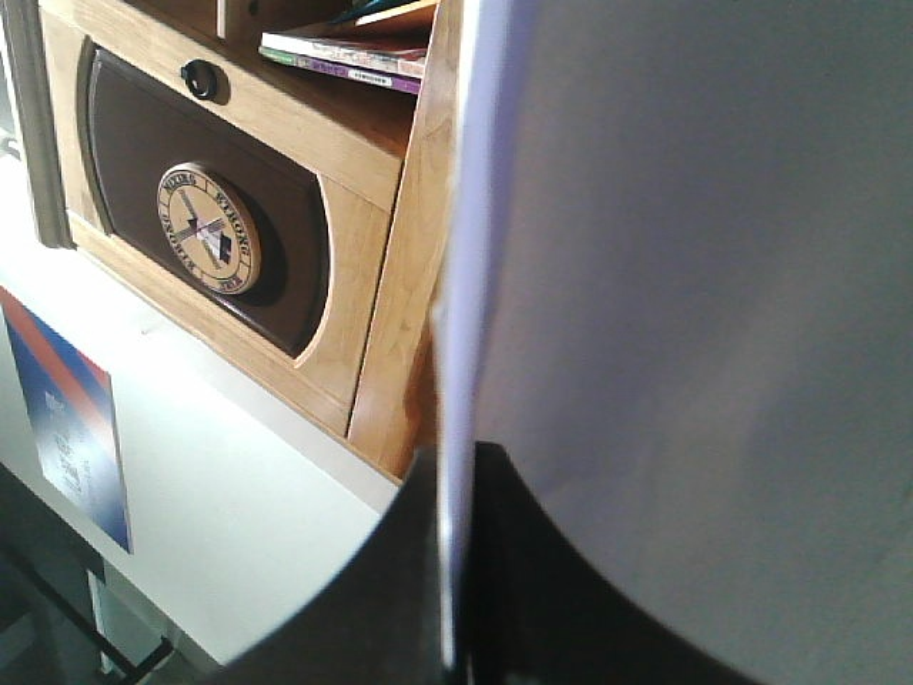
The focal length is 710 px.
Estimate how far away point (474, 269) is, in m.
0.24
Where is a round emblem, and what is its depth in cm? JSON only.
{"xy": [210, 231], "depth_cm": 81.3}
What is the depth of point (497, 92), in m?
0.22
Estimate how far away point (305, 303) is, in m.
0.80
